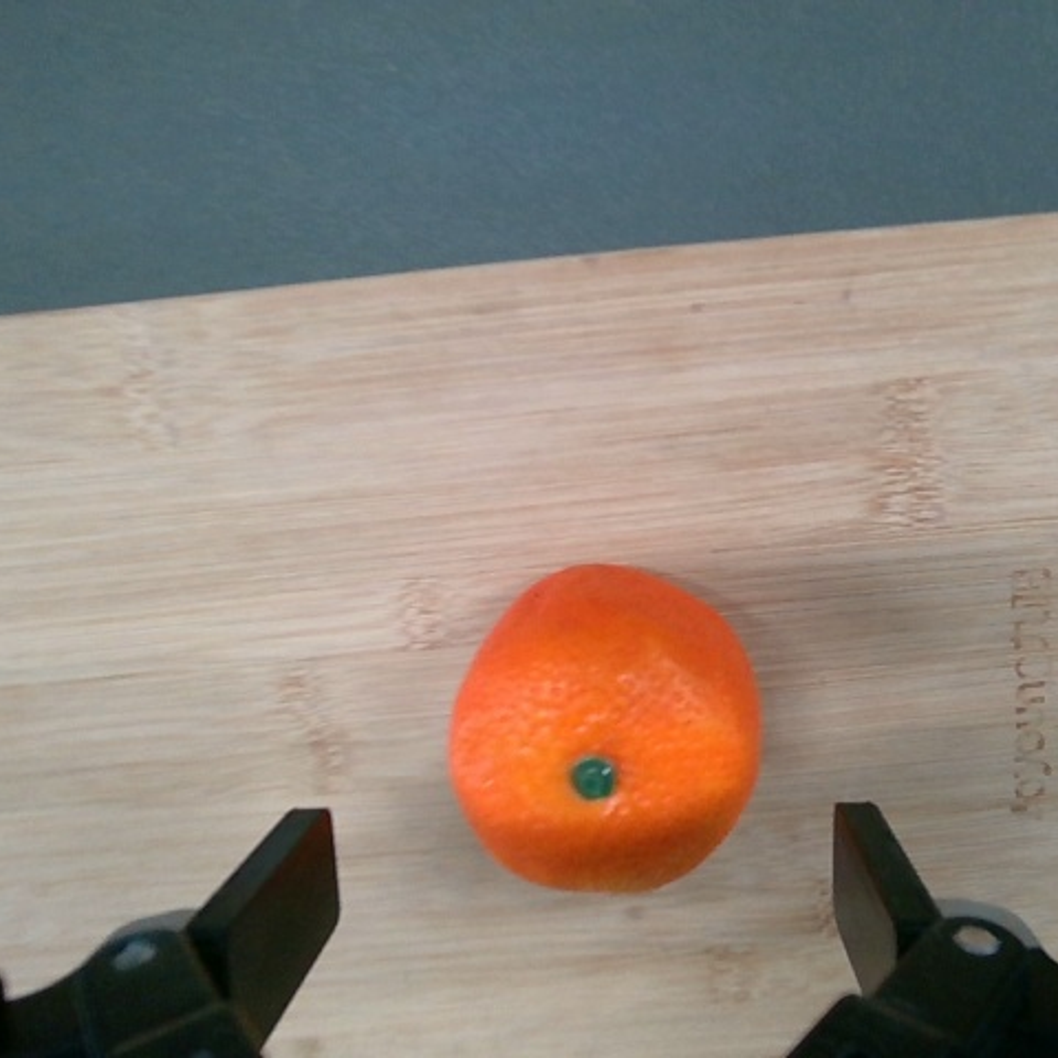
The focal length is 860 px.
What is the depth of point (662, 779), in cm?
16.7
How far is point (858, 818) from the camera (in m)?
0.14
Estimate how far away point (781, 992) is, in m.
0.24
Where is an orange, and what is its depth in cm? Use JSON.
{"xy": [602, 728], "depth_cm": 16.5}
